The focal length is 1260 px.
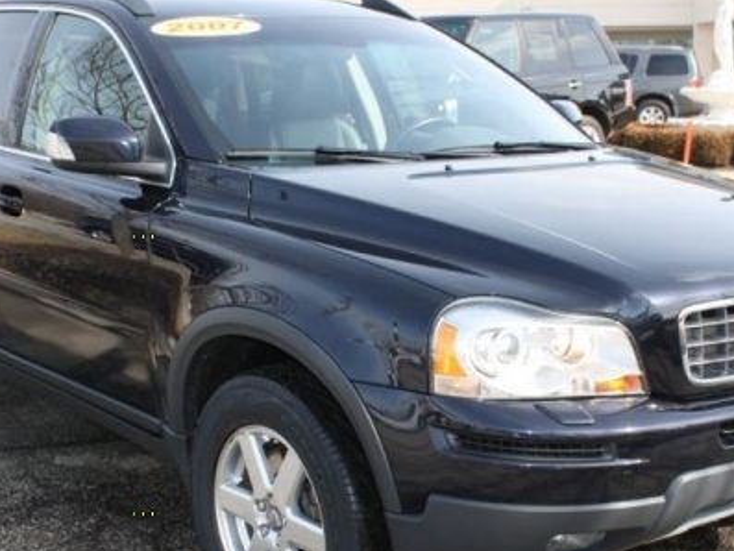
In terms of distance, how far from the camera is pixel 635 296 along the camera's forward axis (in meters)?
3.04

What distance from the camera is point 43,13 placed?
4.63 metres

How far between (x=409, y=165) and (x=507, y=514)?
4.47 feet

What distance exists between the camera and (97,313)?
4.05 metres

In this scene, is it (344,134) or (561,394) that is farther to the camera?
(344,134)

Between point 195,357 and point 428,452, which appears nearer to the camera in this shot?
point 428,452

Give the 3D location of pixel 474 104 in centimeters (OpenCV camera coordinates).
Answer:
(38, -61, 456)

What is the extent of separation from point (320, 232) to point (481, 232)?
0.44 m

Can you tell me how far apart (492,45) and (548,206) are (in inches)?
548

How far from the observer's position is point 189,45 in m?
4.12

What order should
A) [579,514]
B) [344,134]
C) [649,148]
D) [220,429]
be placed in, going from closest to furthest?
1. [579,514]
2. [220,429]
3. [344,134]
4. [649,148]

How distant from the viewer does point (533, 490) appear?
2.89m

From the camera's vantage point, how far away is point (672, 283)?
3.10 meters

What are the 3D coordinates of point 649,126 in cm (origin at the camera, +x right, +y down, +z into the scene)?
(411, -216, 1846)

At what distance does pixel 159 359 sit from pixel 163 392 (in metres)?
0.11

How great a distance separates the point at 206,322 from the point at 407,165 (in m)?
0.84

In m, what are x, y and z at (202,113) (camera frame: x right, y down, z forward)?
(-0.51, -0.50, 3.90)

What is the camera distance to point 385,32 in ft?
15.6

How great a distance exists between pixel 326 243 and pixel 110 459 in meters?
2.24

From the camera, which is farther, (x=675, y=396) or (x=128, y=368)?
(x=128, y=368)

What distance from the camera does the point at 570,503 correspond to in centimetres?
290

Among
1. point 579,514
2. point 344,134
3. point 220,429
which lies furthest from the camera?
point 344,134

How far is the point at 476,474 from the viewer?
9.51 feet
